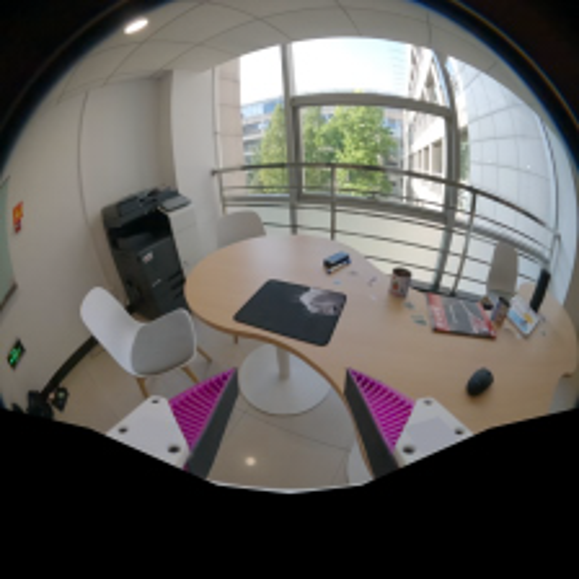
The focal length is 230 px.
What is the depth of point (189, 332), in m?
1.045
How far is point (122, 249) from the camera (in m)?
1.414
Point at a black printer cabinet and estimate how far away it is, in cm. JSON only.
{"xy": [143, 249], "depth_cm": 132.5}
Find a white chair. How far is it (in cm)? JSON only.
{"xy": [135, 337], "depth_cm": 101.5}
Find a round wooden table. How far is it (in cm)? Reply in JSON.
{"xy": [389, 363], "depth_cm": 49.8}
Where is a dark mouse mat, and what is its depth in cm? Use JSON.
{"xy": [285, 314], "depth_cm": 68.0}
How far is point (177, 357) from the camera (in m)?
0.898
